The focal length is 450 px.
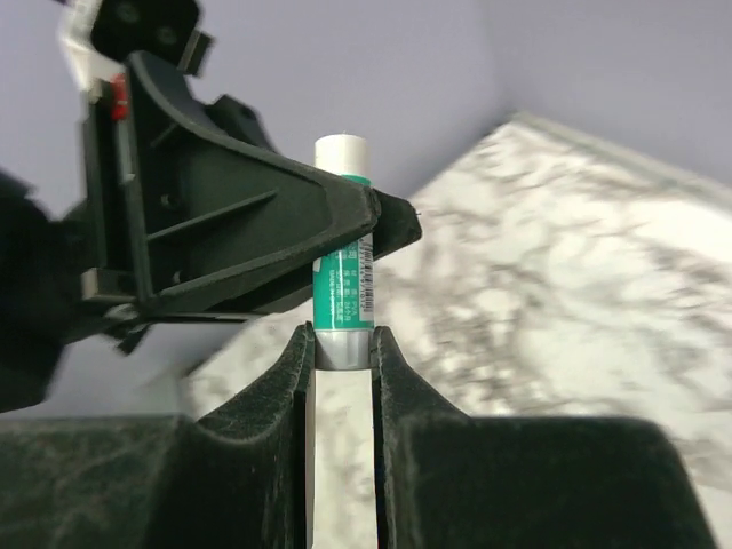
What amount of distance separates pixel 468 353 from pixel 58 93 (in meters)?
0.576

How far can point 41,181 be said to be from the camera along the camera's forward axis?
55.9 centimetres

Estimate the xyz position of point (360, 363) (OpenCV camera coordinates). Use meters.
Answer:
(-0.003, 0.025, 0.132)

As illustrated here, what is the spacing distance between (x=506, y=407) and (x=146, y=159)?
0.435 meters

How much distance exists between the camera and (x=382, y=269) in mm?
700

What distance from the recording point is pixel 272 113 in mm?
638

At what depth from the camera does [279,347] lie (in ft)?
2.327

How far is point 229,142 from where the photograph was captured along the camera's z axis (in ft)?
0.498

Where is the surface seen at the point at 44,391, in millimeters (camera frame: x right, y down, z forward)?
(-176, 62, 240)

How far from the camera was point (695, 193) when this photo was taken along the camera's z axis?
0.524 m

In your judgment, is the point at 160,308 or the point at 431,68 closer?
the point at 160,308

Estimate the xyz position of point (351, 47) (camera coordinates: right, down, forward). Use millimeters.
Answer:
(-25, -329, 637)

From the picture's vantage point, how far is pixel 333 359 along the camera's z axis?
131 millimetres

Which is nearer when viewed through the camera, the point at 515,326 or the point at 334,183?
the point at 334,183

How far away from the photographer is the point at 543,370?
0.489 meters

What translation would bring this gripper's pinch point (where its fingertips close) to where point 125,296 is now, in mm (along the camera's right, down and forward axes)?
(-80, -13, 7)

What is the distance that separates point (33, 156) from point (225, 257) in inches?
21.52

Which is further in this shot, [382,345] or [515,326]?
[515,326]

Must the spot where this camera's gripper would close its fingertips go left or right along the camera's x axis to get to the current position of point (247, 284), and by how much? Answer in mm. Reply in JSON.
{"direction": "left", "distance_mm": 35}

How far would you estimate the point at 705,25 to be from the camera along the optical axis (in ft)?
1.350

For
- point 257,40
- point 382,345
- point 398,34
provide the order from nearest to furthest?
point 382,345 < point 257,40 < point 398,34

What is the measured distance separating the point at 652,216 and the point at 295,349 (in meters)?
0.556

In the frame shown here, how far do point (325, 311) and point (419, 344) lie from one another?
0.463 m

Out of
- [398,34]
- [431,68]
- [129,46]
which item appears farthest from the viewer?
[431,68]

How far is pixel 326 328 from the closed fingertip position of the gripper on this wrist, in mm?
18

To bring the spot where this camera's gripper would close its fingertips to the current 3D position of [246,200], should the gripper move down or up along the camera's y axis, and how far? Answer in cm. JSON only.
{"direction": "up", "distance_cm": 4.5}

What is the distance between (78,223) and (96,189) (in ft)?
0.111
